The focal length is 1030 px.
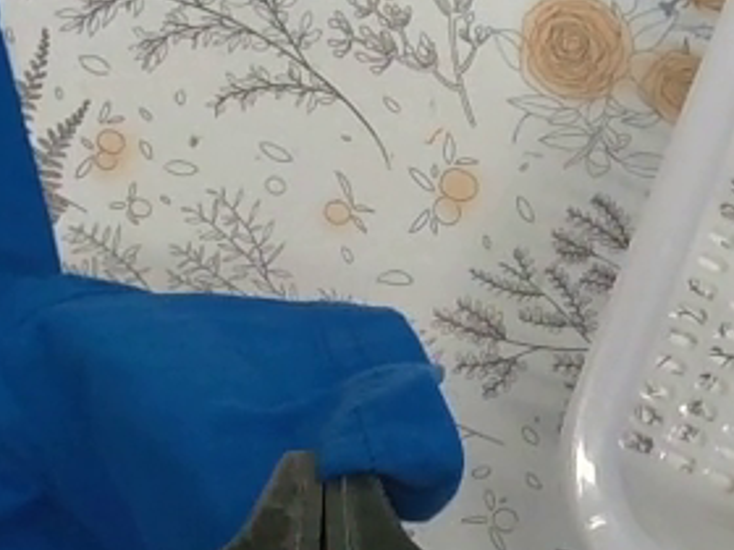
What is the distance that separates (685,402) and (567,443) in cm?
12.7

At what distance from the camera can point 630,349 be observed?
9.57 inches

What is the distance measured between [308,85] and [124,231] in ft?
0.260

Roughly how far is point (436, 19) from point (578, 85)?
0.054 meters

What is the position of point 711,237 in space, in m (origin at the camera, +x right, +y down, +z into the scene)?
(0.119, -0.013, 0.362)

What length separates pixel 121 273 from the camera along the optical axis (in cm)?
33.5

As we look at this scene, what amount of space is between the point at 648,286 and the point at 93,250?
0.591 feet

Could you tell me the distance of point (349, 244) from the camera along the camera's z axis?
13.63 inches

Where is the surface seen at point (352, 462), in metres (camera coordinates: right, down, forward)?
(-0.002, 0.025, 0.135)

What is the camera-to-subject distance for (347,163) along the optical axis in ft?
1.149

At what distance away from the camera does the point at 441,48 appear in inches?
14.20

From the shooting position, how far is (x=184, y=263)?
338 millimetres

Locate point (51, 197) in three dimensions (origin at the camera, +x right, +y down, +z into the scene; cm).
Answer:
(-10.4, -2.5, 33.6)

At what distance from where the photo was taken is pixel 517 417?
34.4cm

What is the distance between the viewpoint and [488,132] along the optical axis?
1.175 feet

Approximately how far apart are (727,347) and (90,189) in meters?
0.221

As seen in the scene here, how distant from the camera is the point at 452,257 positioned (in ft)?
1.148

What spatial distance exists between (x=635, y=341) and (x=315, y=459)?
0.416 feet
